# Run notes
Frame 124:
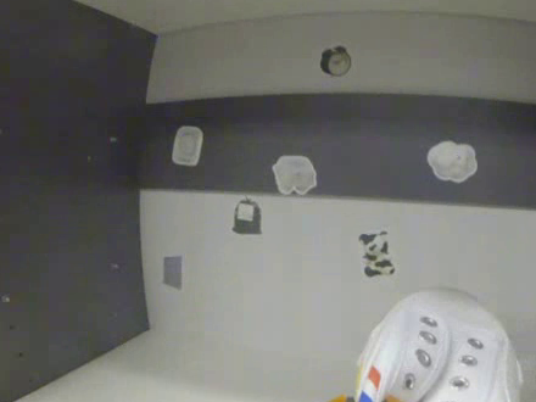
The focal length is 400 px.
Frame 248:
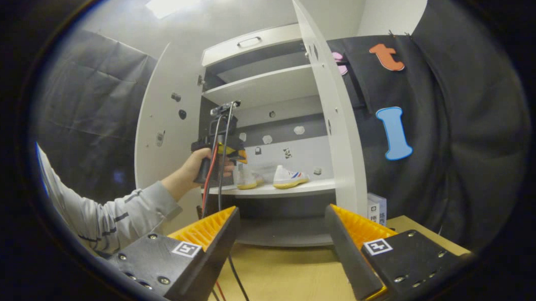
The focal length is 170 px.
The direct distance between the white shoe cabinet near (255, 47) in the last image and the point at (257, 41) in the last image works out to 50 mm.
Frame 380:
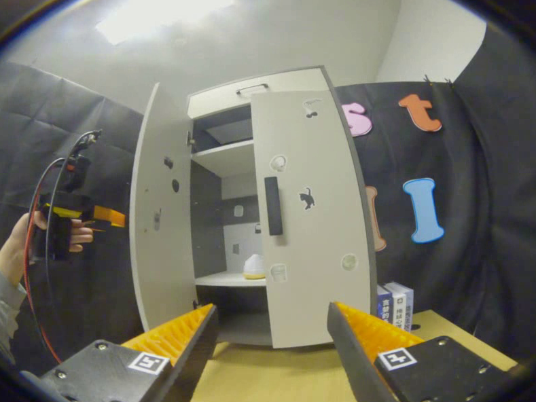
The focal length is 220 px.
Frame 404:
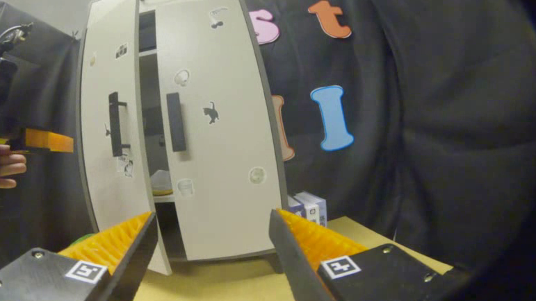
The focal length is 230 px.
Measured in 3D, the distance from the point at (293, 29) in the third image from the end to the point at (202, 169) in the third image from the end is 720 mm.
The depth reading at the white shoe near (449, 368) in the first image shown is 135 mm.
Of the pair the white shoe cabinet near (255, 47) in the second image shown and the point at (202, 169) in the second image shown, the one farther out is the white shoe cabinet near (255, 47) in the second image shown.
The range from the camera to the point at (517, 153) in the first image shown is 330 mm.
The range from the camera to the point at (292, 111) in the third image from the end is 768 mm.
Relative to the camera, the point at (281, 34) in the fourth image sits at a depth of 929 mm.
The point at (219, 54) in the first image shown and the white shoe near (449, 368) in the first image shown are 412 mm apart.
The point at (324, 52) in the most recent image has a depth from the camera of 949 mm.
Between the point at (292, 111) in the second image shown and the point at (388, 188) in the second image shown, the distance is 679 mm.
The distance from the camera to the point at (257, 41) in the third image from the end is 559 mm.
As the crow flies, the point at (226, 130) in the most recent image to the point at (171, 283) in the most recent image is 532 mm.
